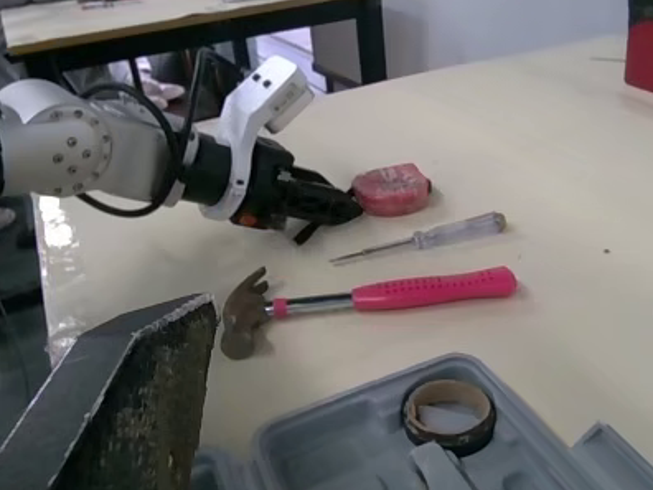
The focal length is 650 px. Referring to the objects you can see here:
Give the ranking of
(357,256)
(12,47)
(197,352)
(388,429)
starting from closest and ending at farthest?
(197,352)
(388,429)
(357,256)
(12,47)

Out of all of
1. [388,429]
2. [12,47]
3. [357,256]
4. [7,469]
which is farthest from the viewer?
[12,47]

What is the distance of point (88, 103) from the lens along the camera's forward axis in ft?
1.321

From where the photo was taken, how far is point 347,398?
30.8cm

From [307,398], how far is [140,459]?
0.891 ft

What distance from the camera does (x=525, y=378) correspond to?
0.324 metres

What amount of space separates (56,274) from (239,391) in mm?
200

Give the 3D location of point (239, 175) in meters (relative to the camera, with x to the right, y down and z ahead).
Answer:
(-0.057, -0.046, 0.446)

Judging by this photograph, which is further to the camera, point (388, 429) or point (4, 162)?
point (4, 162)

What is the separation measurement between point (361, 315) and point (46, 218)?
1.047 ft

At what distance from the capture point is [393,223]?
48.7cm

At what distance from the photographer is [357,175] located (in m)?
0.572

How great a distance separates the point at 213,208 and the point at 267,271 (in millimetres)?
60

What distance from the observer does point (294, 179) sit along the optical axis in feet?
1.552

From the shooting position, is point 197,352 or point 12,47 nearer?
point 197,352

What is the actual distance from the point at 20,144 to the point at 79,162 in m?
0.035

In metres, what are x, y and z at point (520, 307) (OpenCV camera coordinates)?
(0.116, 0.037, 0.380)

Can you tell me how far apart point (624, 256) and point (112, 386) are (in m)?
0.409

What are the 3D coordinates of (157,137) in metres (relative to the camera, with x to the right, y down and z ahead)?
(-0.106, -0.068, 0.425)

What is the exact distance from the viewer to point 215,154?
0.442m

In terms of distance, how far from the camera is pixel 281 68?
1.496 feet

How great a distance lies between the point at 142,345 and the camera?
0.074 m
